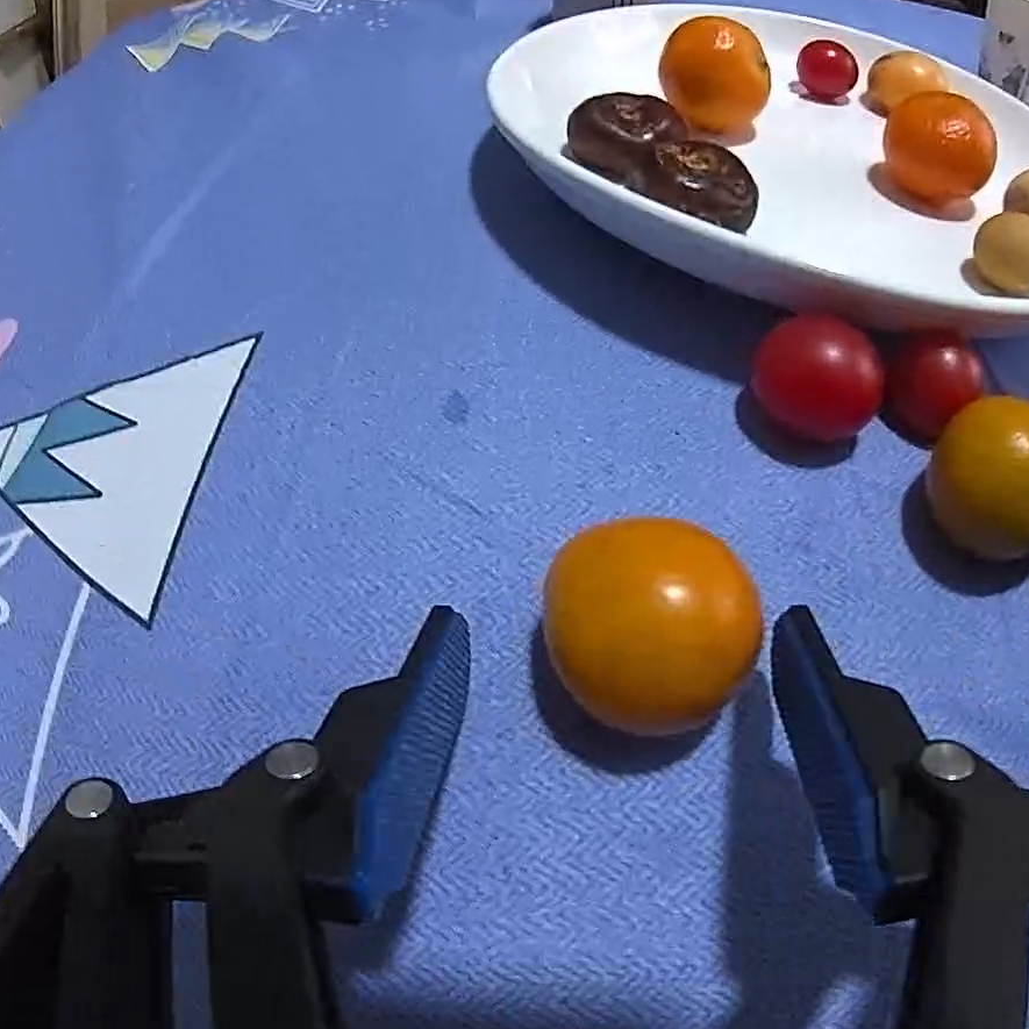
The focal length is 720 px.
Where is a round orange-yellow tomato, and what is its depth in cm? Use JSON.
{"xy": [651, 624], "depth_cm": 9.6}
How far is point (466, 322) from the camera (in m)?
0.195
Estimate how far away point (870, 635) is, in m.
0.140
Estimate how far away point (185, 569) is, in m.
0.140
